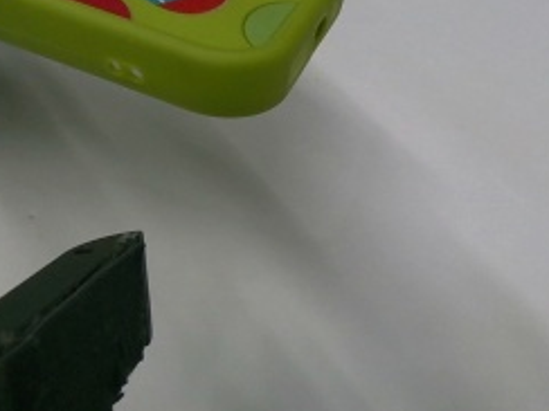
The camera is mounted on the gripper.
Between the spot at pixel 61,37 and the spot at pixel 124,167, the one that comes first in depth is the spot at pixel 61,37.
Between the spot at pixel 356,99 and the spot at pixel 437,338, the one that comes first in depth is the spot at pixel 437,338.
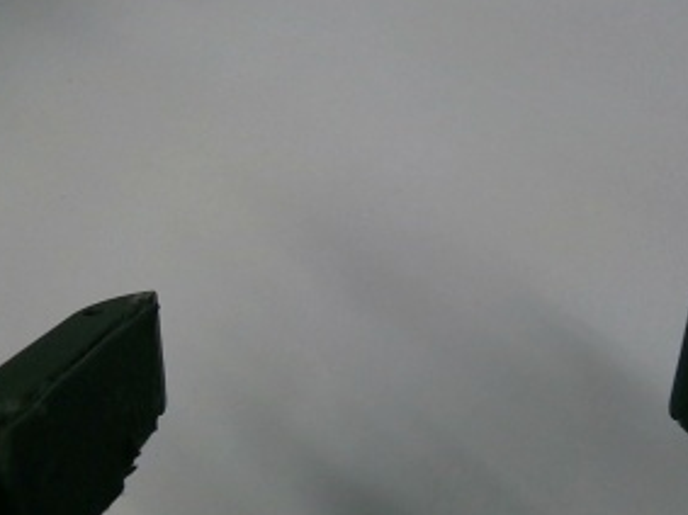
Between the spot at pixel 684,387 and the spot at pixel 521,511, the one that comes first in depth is the spot at pixel 684,387.
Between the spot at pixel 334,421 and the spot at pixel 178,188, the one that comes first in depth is the spot at pixel 334,421.
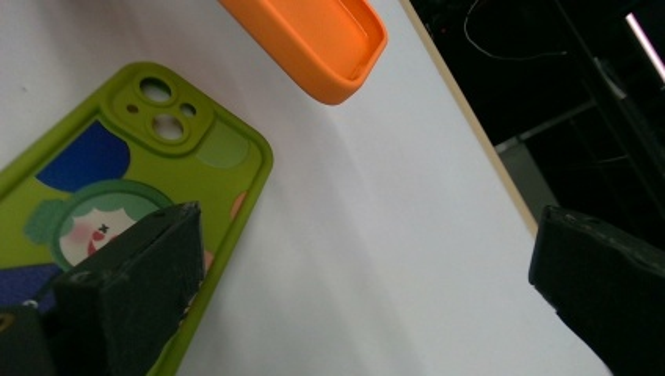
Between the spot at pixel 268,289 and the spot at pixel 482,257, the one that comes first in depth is the spot at pixel 268,289.
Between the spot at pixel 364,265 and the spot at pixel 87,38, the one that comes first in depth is the spot at pixel 87,38.
